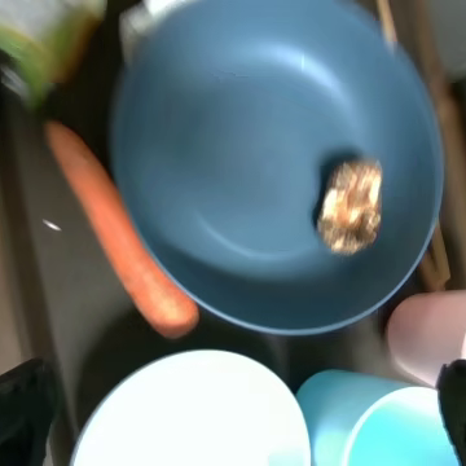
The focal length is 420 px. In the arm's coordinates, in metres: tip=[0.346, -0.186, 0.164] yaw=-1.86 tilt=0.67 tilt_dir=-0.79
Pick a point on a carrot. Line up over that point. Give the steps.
Carrot: pixel (166, 306)
Going straight down, the gripper lands at: (156, 324)
Offset right in the picture ≈ 0.004 m
Offset up in the picture ≈ 0.010 m
Picture right, in the arm's axes = (cos(yaw), sin(yaw)) = (cos(-1.86), sin(-1.86)) = (-0.285, -0.958)
Picture up, in the arm's axes = (-sin(yaw), cos(yaw)) = (0.958, -0.285)
Move = offset right × picture right + offset up × picture up = 0.004 × (-0.285, -0.958) + 0.010 × (0.958, -0.285) = (0.008, -0.007) m
New position = tip + move = (0.346, -0.186) + (0.008, -0.007) = (0.354, -0.193) m
Distance to move = √(0.008² + (-0.007)²) = 0.011 m
Lined up to begin with (within 0.02 m)? 0.011 < 0.02, so yes
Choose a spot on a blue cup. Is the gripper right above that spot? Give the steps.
Blue cup: pixel (342, 407)
Going straight down, the gripper lands at: (156, 324)
Offset right in the picture ≈ 0.093 m
Offset up in the picture ≈ -0.042 m
Picture right, in the arm's axes = (cos(yaw), sin(yaw)) = (cos(-1.86), sin(-1.86)) = (-0.285, -0.958)
Picture up, in the arm's axes = (-sin(yaw), cos(yaw)) = (0.958, -0.285)
Move = offset right × picture right + offset up × picture up = 0.093 × (-0.285, -0.958) + (-0.042) × (0.958, -0.285) = (-0.067, -0.077) m
New position = tip + move = (0.346, -0.186) + (-0.067, -0.077) = (0.279, -0.263) m
Distance to move = √((-0.067)² + (-0.077)²) = 0.102 m
Lined up (within 0.02 m)? 0.102 ≥ 0.02, so no
